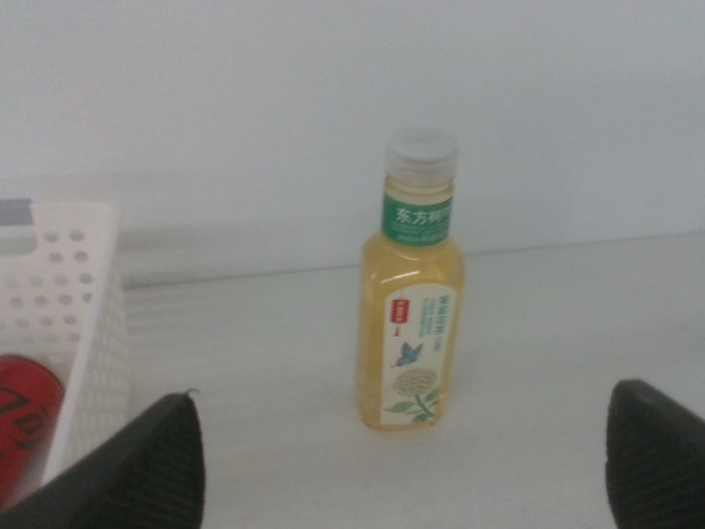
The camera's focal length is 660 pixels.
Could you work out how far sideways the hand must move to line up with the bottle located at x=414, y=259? Looks like 1.4 centimeters right.
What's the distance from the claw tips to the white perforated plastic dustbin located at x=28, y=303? 39.3 centimeters from the fingertips.
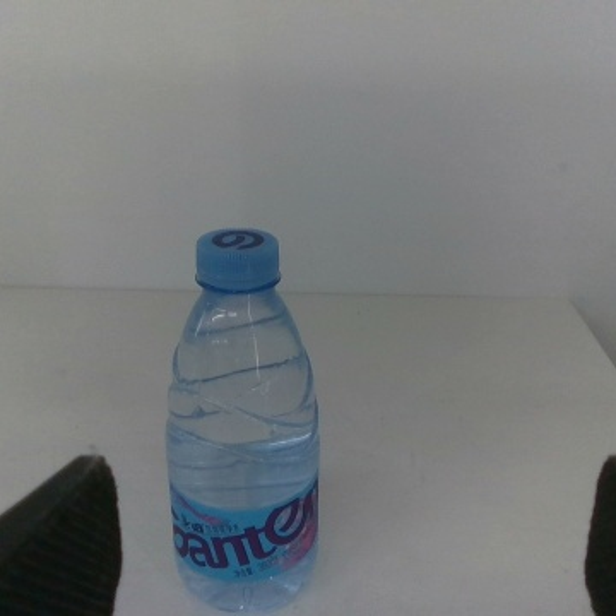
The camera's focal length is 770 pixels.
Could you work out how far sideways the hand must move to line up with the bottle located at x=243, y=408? Looks like 3.6 centimeters left.
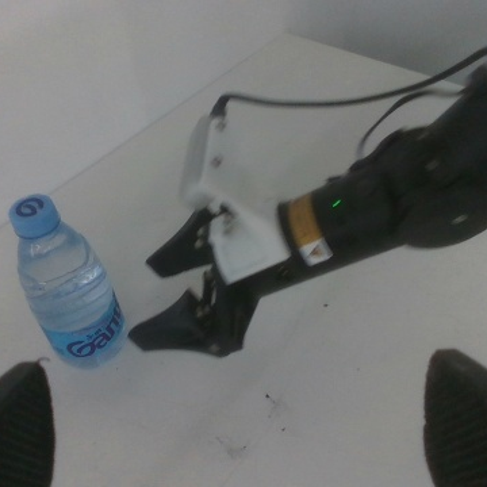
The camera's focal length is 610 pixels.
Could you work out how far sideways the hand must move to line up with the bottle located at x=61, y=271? Looks like 11.7 centimeters left.
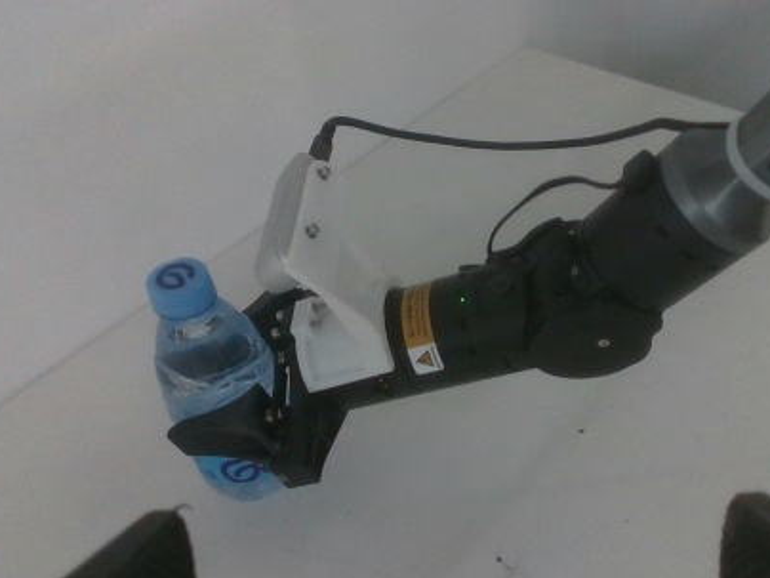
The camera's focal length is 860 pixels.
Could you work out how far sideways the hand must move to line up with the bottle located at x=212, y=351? Looks like 11.1 centimeters left.
